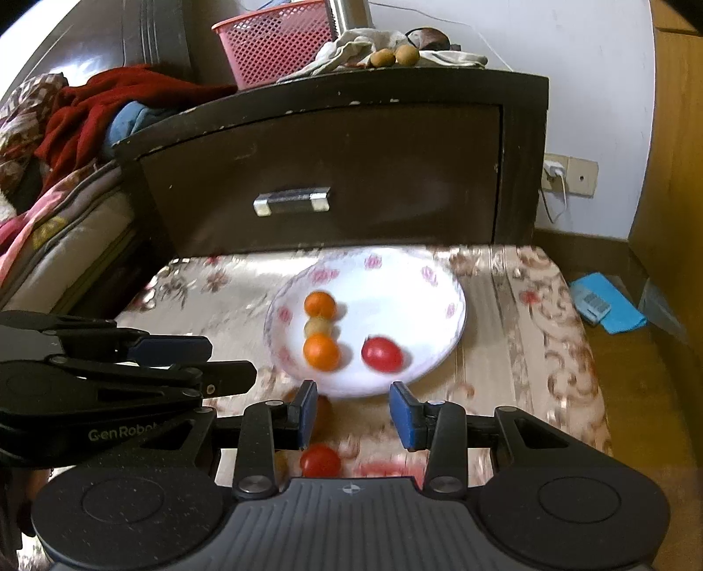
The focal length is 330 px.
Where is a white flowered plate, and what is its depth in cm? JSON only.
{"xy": [444, 351], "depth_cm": 23.7}
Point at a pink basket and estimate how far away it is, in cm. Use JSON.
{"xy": [276, 42], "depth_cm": 39.2}
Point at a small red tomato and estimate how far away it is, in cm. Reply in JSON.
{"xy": [320, 460], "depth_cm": 20.6}
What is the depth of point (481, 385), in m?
0.25
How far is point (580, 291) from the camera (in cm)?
67.0
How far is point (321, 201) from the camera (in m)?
0.34
